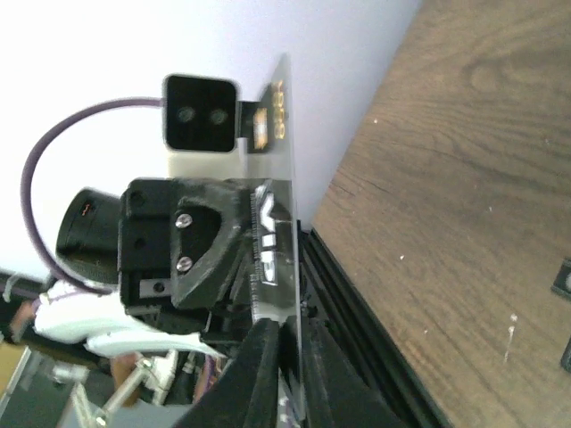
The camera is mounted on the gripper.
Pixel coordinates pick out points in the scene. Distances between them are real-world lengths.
The distance separating the spot at (x=347, y=398) and the spot at (x=288, y=18) is roughly 64.1 cm.
The distance separating the spot at (x=541, y=119) and the spot at (x=79, y=105) is roughly 62.1 cm.
From the camera, the spot at (x=154, y=242) is more distant than the spot at (x=286, y=201) by 10.1 cm.
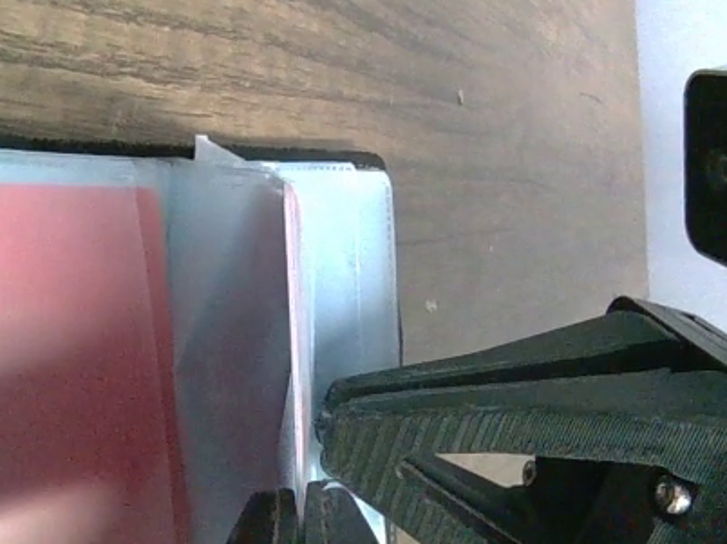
The distance separating the spot at (x=615, y=385) and the spot at (x=433, y=203) is roughly 10.0 cm.
The distance separating the spot at (x=586, y=26) and the spot at (x=136, y=257) is roughly 41.4 cm.
From the camera, the spot at (x=615, y=385) is more distant than the spot at (x=136, y=257) by 3.9 cm.
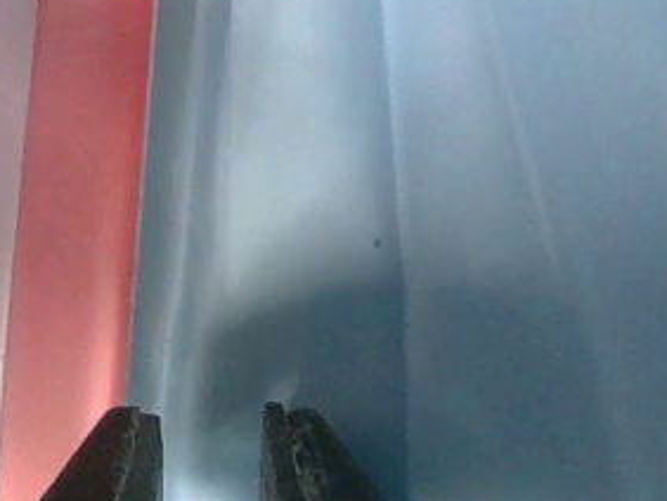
The distance separating the spot at (x=93, y=55) and the spot at (x=93, y=417) is roughly 4.0 cm.
The distance separating the spot at (x=166, y=280) and the spot at (x=65, y=421) is roughly 2.2 cm.
